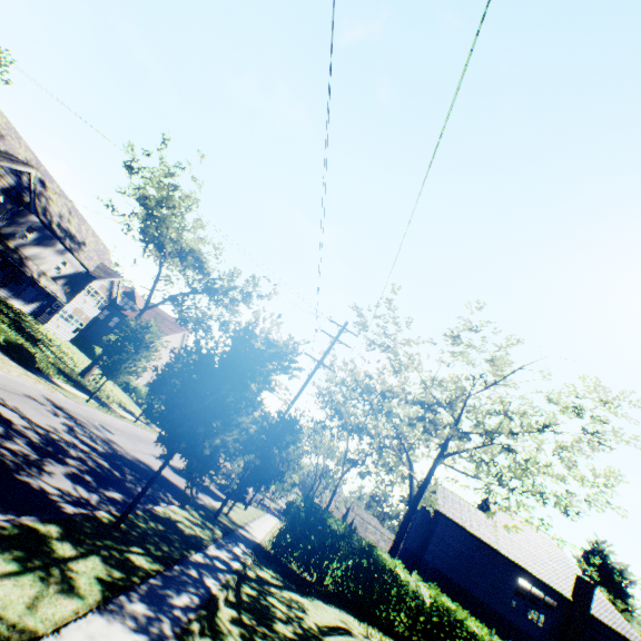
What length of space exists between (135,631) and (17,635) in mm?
1976

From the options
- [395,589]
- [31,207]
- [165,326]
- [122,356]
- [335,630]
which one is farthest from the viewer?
[165,326]

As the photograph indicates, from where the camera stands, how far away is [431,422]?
19.3 metres

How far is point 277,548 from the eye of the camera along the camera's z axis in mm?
17842

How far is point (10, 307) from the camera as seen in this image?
28385mm

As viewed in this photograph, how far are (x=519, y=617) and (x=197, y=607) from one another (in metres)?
27.8

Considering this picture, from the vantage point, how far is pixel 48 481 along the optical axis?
8.26 meters

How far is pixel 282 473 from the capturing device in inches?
774

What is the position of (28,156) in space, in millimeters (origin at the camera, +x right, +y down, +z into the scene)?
(-25607, -14349, 30174)

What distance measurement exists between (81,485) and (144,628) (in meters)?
5.25

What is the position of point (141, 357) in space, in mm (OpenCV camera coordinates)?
(-11538, 2413, 22601)

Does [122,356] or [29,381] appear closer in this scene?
[29,381]

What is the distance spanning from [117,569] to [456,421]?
1634 cm

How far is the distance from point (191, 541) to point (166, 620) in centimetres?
524

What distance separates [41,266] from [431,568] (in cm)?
4120

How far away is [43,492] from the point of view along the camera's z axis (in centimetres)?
763

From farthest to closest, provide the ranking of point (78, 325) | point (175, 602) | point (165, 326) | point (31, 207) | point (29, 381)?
point (165, 326)
point (78, 325)
point (31, 207)
point (29, 381)
point (175, 602)

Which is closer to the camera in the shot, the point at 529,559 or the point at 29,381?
the point at 29,381

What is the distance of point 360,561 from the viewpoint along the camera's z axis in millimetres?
17574

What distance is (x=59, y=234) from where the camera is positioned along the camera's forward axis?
32.2m

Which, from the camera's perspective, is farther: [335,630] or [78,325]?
[78,325]

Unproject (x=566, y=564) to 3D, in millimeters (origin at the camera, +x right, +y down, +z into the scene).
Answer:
(19395, 19288, 28999)

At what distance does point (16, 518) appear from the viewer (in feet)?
19.3
